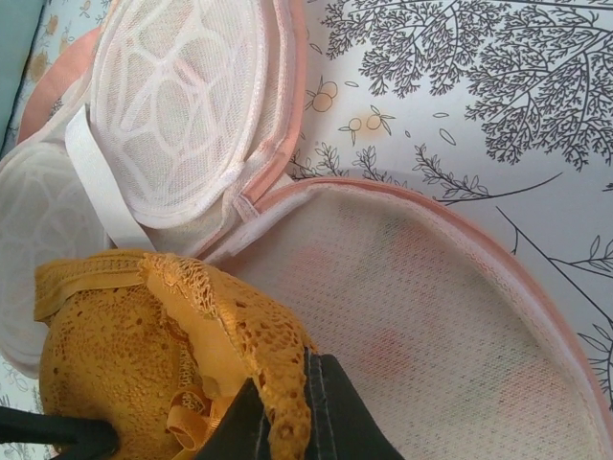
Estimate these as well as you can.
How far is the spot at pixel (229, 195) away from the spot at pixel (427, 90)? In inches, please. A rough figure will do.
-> 4 inches
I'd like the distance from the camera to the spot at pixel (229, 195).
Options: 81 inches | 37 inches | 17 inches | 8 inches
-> 8 inches
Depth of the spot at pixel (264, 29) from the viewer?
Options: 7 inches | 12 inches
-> 7 inches
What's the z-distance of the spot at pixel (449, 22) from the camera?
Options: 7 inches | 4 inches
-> 7 inches
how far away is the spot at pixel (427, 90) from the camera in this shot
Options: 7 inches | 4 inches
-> 7 inches
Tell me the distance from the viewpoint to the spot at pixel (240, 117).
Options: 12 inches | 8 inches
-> 8 inches
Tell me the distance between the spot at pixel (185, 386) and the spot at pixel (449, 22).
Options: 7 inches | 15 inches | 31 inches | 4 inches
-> 7 inches
